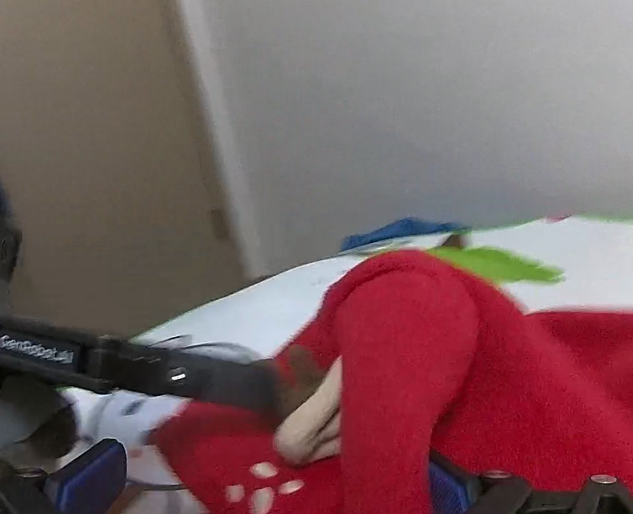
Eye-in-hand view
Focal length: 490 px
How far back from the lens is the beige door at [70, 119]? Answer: Its depth is about 126.3 centimetres.
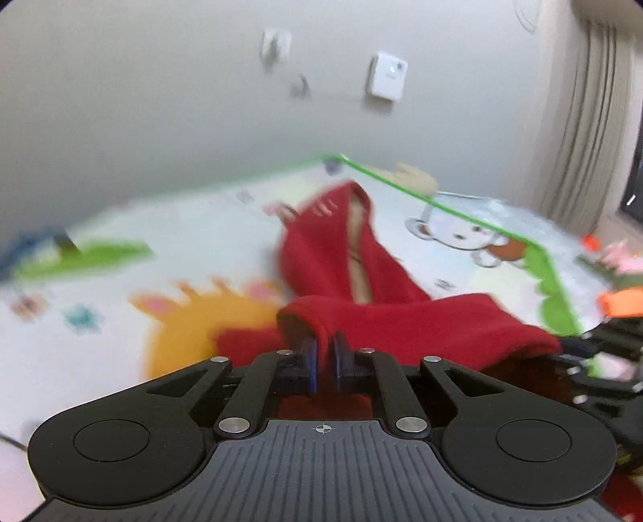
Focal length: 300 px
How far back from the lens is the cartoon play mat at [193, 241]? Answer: Its depth is about 52.9 centimetres.
